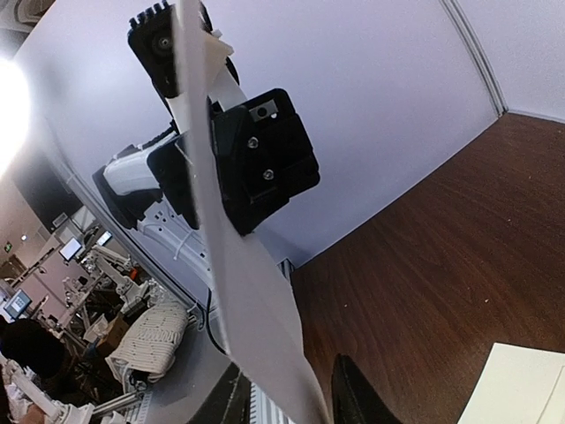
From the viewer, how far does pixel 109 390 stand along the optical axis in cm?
215.3

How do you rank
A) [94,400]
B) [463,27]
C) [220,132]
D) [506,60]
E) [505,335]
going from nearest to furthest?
[220,132] → [505,335] → [506,60] → [463,27] → [94,400]

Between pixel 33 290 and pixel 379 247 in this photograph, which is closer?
pixel 379 247

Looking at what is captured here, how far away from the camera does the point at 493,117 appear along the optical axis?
66.7 centimetres

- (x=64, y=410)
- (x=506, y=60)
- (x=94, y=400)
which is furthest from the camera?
(x=94, y=400)

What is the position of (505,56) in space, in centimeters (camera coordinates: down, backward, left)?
(-36.5, -51.2, -51.8)

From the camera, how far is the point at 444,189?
565mm

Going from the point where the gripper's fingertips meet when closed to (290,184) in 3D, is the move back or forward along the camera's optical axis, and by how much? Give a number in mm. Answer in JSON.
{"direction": "forward", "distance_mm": 96}

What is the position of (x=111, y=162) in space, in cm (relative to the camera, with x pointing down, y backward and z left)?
(-7.5, -40.9, 27.3)

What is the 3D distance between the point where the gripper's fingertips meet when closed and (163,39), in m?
0.17

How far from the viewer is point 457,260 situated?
1.353 ft

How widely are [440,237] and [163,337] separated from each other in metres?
0.69

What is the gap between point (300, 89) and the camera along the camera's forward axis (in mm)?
613

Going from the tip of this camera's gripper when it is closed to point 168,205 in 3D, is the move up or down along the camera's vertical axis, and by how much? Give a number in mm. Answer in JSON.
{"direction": "up", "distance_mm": 63}

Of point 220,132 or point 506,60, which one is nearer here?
point 220,132

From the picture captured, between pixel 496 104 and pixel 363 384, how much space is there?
85.9cm

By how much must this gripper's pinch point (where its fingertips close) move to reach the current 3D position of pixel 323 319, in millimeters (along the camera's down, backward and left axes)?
(141, -421, -64)

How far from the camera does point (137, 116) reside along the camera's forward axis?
1.955 ft

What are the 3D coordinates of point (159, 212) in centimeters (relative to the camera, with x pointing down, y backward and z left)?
(0.4, -48.6, 22.0)

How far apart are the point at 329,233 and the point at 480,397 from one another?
0.54 metres

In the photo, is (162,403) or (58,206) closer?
(162,403)

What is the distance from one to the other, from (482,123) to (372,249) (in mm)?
485

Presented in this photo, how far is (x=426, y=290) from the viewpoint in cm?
41.3

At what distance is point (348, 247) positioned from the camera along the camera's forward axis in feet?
2.10

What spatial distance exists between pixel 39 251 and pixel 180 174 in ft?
14.50

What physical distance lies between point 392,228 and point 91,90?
29.32 inches

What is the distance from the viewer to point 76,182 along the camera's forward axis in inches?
24.67
